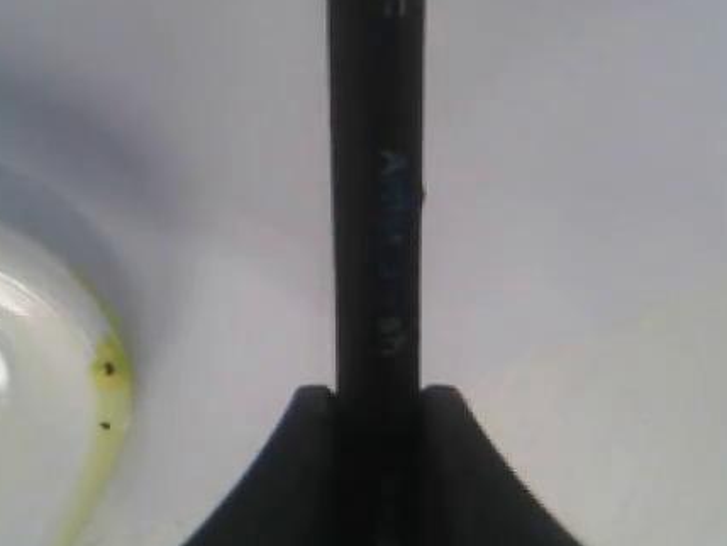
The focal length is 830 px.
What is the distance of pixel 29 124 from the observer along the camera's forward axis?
0.424ft

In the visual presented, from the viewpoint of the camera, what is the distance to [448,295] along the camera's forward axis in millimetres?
156

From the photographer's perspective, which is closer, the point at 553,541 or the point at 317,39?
the point at 553,541

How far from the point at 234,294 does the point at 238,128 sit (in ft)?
0.096

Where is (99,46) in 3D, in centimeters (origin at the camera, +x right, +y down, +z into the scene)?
(-4.1, -3.5, 12.8)

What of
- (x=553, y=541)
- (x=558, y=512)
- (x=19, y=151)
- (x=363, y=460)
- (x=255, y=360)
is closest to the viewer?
(x=553, y=541)

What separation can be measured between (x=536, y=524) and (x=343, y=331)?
0.100ft

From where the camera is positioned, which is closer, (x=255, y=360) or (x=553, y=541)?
(x=553, y=541)

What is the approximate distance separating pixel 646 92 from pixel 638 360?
0.177ft

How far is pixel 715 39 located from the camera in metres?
0.150

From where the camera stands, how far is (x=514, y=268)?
157 mm

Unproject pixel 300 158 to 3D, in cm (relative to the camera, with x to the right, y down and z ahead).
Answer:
(-1.1, -1.9, 14.1)

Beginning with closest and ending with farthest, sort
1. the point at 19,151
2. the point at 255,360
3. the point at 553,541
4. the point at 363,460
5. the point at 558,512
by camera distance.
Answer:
1. the point at 553,541
2. the point at 363,460
3. the point at 19,151
4. the point at 255,360
5. the point at 558,512

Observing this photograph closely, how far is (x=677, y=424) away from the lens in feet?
0.583

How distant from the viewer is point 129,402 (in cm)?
13.8

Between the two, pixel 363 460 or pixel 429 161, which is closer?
pixel 363 460

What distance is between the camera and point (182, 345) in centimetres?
14.7

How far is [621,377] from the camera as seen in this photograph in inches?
6.70

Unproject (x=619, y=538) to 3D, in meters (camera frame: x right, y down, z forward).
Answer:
(0.055, 0.057, 0.185)

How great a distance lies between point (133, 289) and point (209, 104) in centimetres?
3.4

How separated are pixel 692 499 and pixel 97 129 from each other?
0.145 m

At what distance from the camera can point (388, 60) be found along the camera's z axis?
0.274 ft

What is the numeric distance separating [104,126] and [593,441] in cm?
11.4
